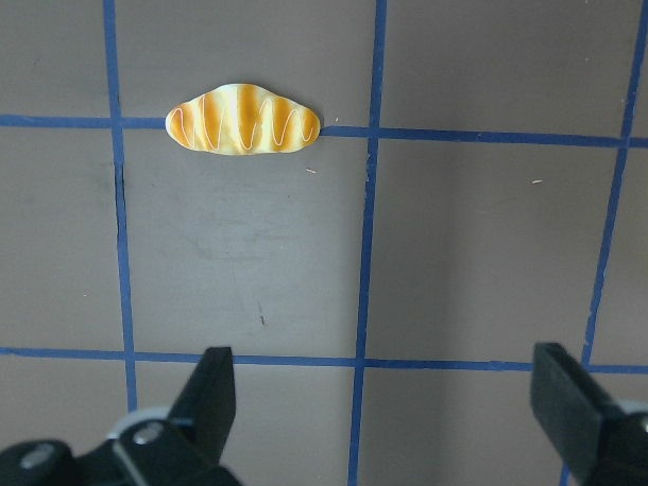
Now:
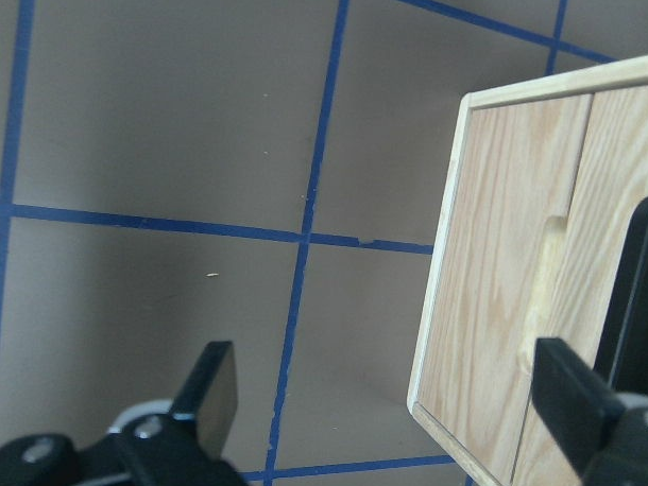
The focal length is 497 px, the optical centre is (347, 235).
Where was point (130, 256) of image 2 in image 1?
[467, 167]
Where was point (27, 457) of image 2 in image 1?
on the gripper
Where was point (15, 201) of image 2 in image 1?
[381, 125]
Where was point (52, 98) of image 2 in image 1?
[407, 33]
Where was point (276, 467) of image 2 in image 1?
[591, 362]
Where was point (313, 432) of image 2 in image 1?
[627, 333]
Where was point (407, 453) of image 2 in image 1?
out of view
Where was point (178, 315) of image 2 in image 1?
[506, 220]
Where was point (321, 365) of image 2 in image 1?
[637, 268]
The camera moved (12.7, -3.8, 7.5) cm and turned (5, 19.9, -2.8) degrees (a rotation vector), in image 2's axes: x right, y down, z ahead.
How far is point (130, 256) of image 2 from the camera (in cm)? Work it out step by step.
Match in image 1: (467, 167)
Lens distortion: small
Without the rotation = (467, 167) rotated by (-5, -19.9, 2.8) degrees = (294, 214)
Shift in x = 294 - 130 = 164 px
Pixels from centre = 294 - 347 = -53 px
Depth = (focal length * move right - pixels from centre * move ahead) / shift = (497 * 12.7 - (-53) * 7.5) / 164 = (6311.9 - (-397.5)) / 164 = 6709.4 / 164 = 40.9 cm
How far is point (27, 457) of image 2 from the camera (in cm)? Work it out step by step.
Match in image 1: it moves with the camera, so can't triangulate
Estimated depth ~ 9.0 cm
